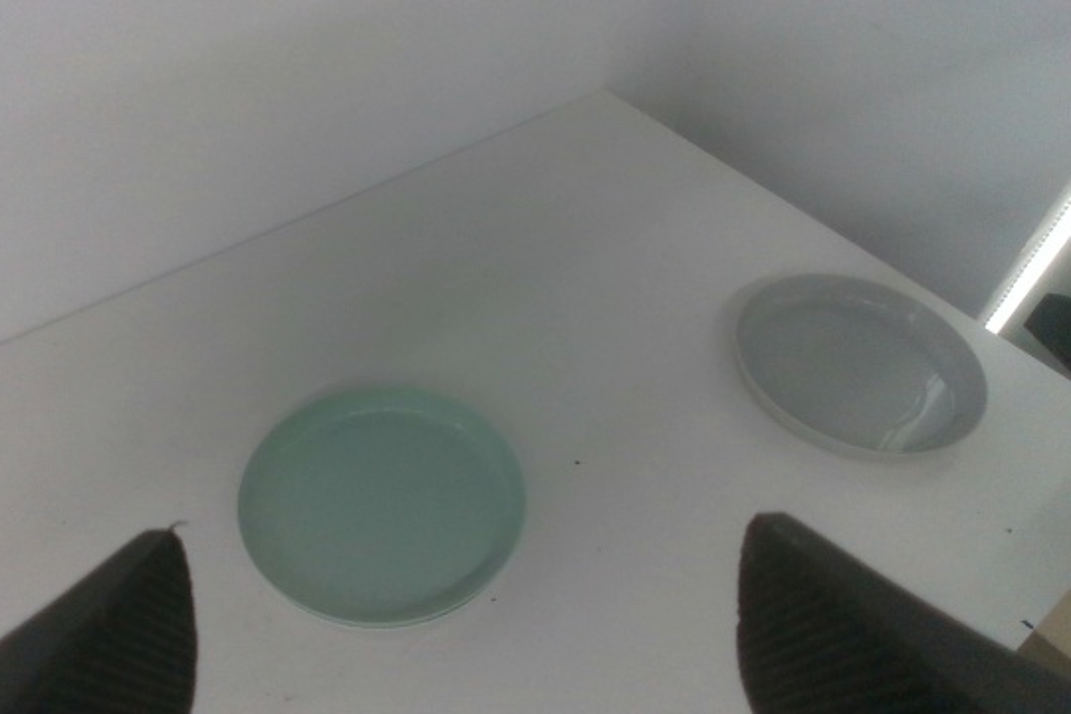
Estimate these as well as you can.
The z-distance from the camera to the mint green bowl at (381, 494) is 59.5cm.
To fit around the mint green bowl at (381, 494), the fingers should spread 18.5cm.
